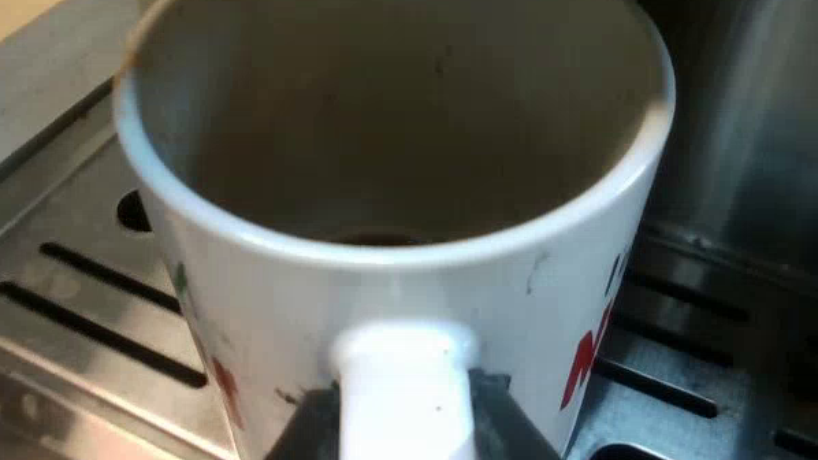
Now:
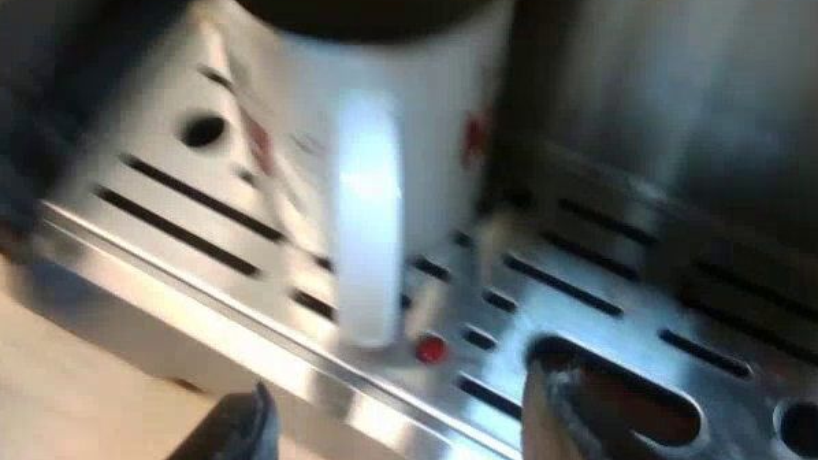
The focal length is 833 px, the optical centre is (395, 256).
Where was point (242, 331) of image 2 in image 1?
out of view
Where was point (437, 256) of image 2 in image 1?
hidden
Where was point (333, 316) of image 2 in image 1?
hidden
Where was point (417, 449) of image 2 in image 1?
out of view
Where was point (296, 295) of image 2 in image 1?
hidden
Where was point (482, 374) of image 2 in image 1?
out of view
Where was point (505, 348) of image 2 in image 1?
out of view
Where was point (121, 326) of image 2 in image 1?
out of view
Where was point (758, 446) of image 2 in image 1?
out of view
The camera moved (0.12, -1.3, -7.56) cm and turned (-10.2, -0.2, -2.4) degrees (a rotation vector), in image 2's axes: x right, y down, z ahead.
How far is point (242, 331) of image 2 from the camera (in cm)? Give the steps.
In image 1: out of view, so can't triangulate
Depth ~ 27.7 cm
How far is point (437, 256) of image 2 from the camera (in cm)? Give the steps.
In image 1: hidden, so can't triangulate
Depth ~ 29.2 cm
